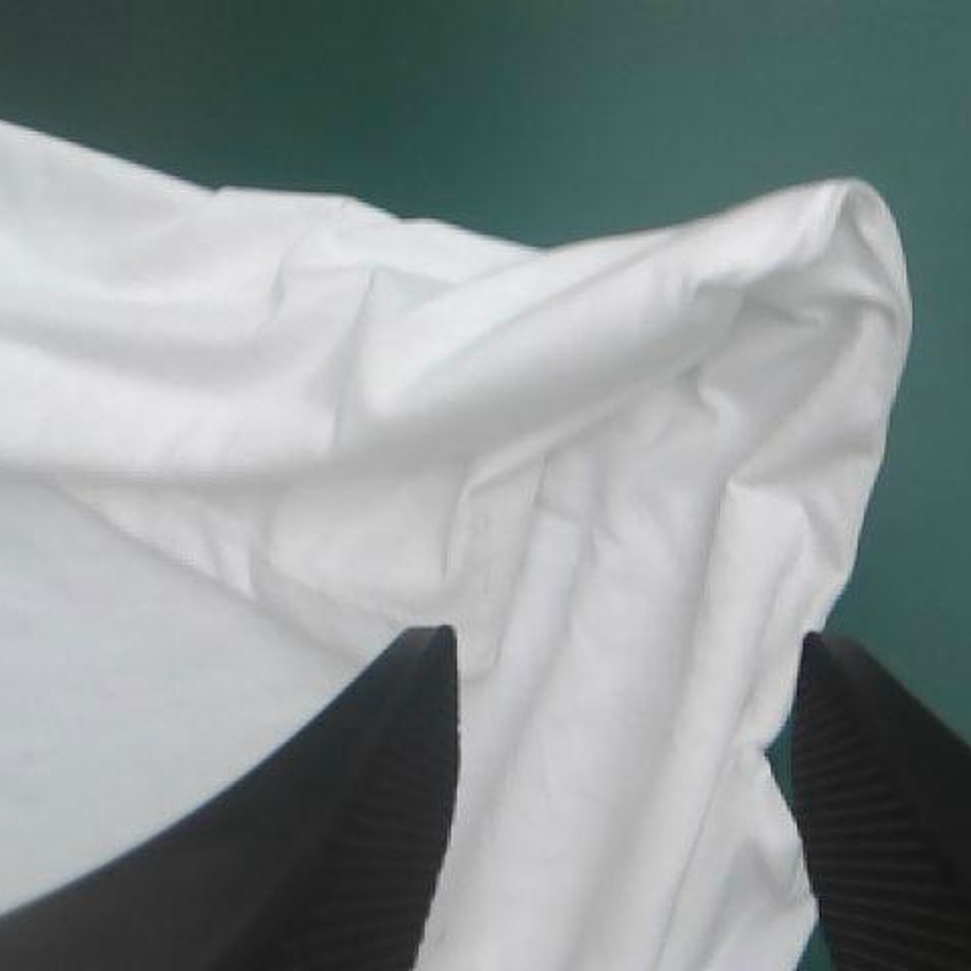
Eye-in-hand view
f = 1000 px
> How far does the hand have to reach forward to get level with the T-shirt near [375, 403]?
14.3 centimeters.
> am I lined up on the T-shirt near [375, 403] to within 3 centimeters
Reply YES or NO.
NO.
